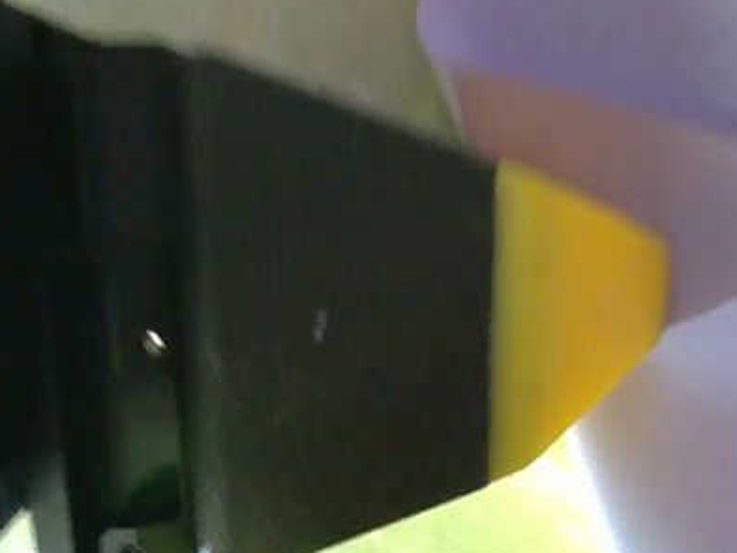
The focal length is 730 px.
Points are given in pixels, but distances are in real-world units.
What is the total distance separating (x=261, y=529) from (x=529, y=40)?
8.4 centimetres

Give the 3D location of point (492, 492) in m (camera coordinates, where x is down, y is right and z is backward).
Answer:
(0.039, 0.022, -0.128)

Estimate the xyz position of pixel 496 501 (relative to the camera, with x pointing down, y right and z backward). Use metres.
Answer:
(0.040, 0.023, -0.127)

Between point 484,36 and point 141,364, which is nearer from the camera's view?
point 141,364

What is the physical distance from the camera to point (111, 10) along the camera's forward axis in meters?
0.192

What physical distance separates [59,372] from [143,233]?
1.9 cm

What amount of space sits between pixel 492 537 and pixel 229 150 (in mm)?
88

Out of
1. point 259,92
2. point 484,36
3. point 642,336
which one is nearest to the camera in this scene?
point 259,92

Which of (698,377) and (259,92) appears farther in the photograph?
(698,377)

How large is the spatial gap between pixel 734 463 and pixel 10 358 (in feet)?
0.311

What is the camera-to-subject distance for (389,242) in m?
0.075

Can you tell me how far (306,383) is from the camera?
77mm

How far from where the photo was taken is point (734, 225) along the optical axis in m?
0.100

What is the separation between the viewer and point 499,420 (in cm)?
7.9

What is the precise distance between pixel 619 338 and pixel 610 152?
3.1 centimetres

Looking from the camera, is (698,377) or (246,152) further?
(698,377)

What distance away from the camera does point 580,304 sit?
0.279ft

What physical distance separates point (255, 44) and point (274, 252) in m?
0.096

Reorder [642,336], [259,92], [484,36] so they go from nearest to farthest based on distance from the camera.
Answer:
[259,92] < [642,336] < [484,36]

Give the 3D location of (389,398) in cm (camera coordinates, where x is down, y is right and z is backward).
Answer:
(1.3, 0.2, -7.8)

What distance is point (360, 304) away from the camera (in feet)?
0.250

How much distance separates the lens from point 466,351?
0.078 metres

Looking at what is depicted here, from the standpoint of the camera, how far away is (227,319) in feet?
0.247
